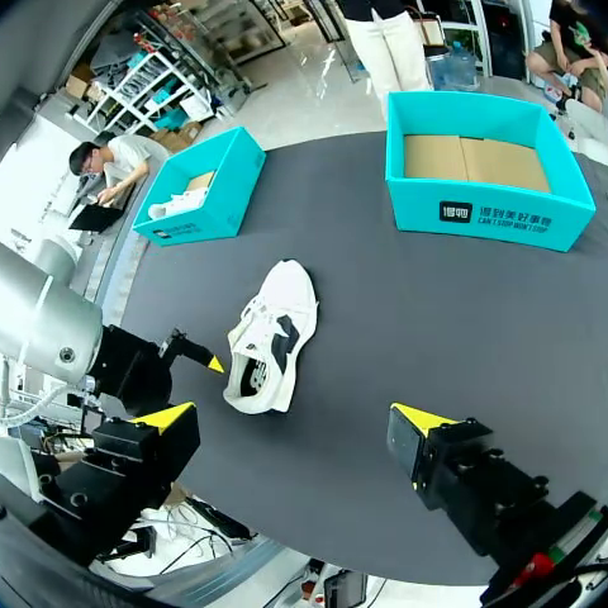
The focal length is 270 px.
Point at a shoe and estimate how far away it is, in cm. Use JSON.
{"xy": [279, 319], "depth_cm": 44.6}
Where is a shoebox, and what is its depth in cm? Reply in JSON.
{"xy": [231, 155], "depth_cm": 58.5}
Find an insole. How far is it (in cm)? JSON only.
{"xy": [253, 376], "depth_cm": 46.3}
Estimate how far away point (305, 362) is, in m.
0.478
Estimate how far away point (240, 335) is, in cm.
42.6
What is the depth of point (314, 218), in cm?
56.1
